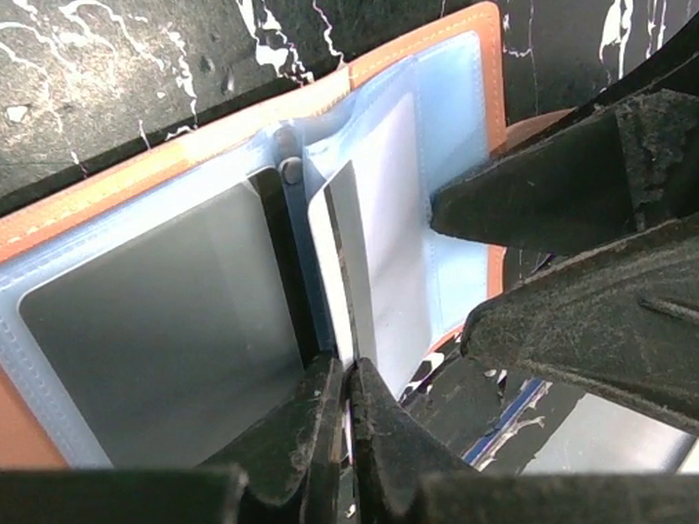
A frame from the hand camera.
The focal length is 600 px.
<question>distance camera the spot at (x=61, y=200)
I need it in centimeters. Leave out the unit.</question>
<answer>10.3</answer>
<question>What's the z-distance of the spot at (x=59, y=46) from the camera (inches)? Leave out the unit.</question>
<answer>3.9</answer>
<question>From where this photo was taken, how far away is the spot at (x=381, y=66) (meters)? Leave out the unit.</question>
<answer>0.146</answer>
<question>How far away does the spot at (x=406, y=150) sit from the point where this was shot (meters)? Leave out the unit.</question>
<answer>0.155</answer>
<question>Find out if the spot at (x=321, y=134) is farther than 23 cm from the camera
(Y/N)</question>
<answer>N</answer>
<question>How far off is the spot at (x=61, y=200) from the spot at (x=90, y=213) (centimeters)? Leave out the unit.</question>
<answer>0.5</answer>
